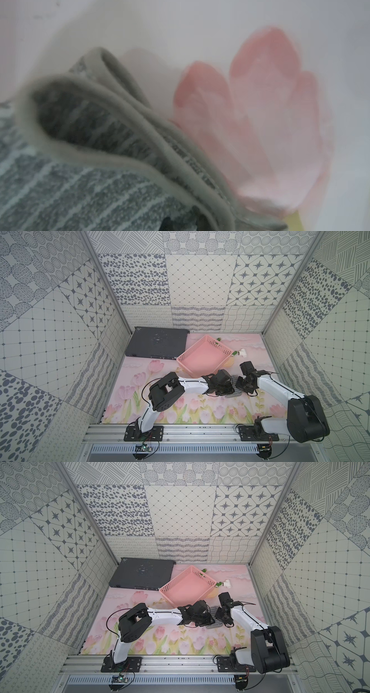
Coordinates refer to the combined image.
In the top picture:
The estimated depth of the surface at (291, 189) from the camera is 109 millimeters.
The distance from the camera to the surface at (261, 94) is 99 millimeters.
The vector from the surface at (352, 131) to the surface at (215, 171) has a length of 74 millimeters.
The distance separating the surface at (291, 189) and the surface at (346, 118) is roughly 46 millimeters.
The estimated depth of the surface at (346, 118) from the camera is 98 millimeters.
